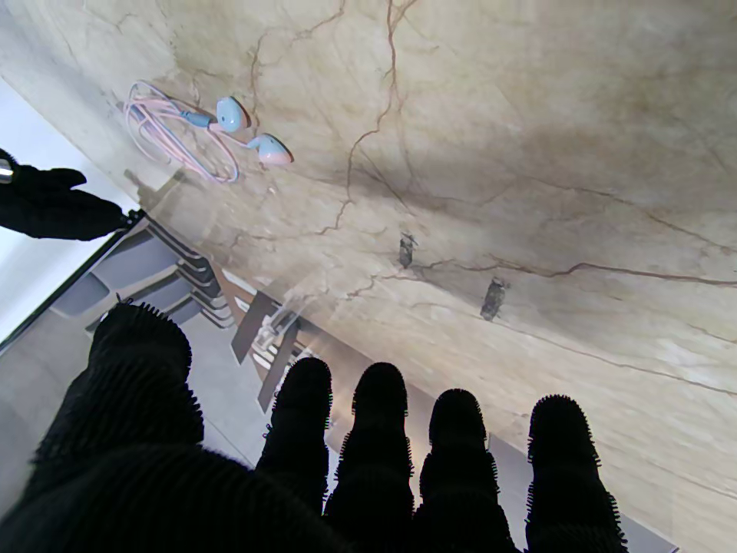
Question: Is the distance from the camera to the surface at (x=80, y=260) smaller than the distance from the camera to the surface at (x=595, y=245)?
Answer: No

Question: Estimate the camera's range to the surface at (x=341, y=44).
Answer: Around 14.0 cm

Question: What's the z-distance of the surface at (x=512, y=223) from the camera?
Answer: Around 15.8 cm

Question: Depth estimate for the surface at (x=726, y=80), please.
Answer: Around 8.1 cm

